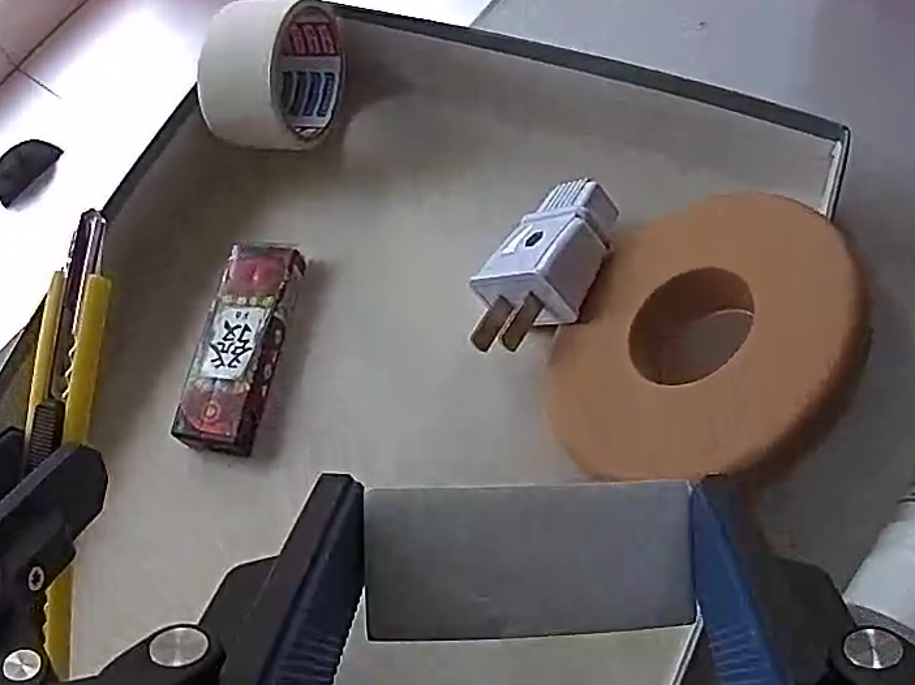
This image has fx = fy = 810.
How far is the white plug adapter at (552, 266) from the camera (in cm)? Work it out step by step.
Physical size ≈ 5.4 cm
Endpoints: (480, 348), (611, 199)
Apparent size = sqrt((611 - 480)^2 + (348 - 199)^2) = 198 px
Distance from the camera = focal length * physical size / apparent size = 810 * 5.4 / 198 = 22.1 cm
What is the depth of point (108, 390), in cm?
23.2
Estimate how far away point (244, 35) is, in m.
0.232
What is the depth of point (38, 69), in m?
1.182
